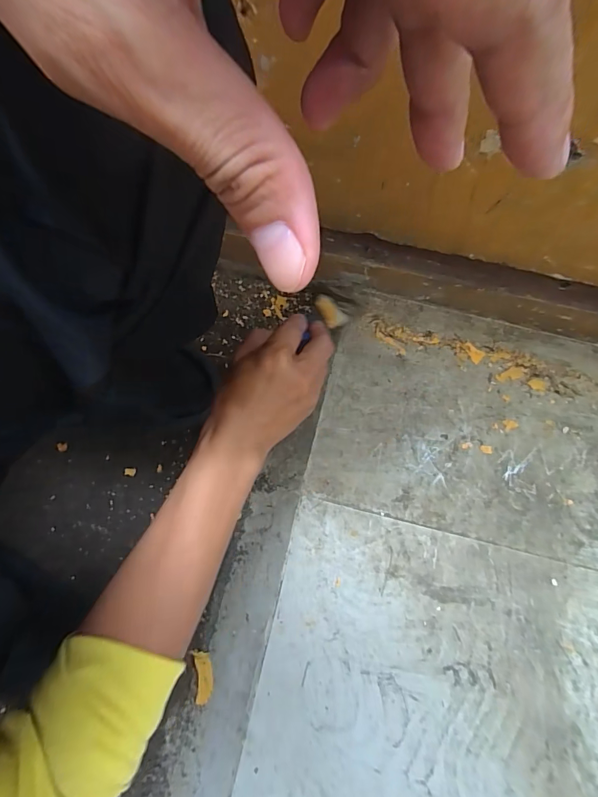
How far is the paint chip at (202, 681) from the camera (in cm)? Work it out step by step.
Opposite edges: (201, 651), (205, 705)
Real size ~ 5.8 cm
Apparent size = sqrt((205 - 201)**2 + (705 - 651)**2) = 54 px
Focal length ~ 410 px
Distance from the camera = focal length * real size / apparent size = 410 * 5.8 / 54 = 44.0 cm
